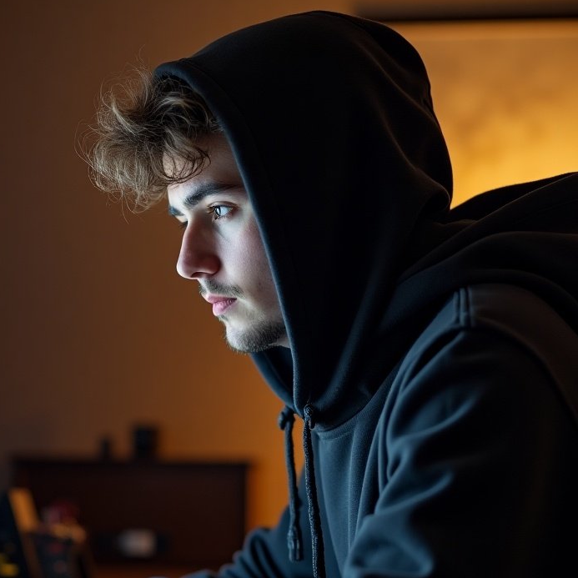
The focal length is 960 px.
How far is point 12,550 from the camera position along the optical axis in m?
1.57

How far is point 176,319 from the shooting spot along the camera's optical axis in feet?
9.67

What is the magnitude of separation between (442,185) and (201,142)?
32cm

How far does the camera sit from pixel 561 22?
2.98 meters

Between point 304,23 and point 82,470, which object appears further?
point 82,470

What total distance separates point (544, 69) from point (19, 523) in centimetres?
213

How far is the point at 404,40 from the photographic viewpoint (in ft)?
4.40

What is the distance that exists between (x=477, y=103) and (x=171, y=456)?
4.63ft

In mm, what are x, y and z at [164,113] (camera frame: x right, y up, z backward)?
(-165, 232, -1281)

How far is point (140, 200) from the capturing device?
1.56m

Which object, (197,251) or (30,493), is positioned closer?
(197,251)

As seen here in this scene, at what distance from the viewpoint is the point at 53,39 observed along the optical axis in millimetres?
3066

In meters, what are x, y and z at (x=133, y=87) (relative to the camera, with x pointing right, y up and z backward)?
(-0.22, 0.29, -1.38)

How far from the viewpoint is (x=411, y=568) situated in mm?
744

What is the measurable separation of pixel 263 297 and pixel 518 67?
6.49 feet

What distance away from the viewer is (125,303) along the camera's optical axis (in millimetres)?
2962

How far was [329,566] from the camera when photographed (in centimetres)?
134

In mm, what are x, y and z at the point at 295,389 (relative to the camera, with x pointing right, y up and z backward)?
(8, -121, -1146)

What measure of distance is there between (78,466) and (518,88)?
5.69ft

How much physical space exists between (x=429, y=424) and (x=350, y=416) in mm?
326

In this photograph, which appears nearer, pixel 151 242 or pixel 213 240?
pixel 213 240
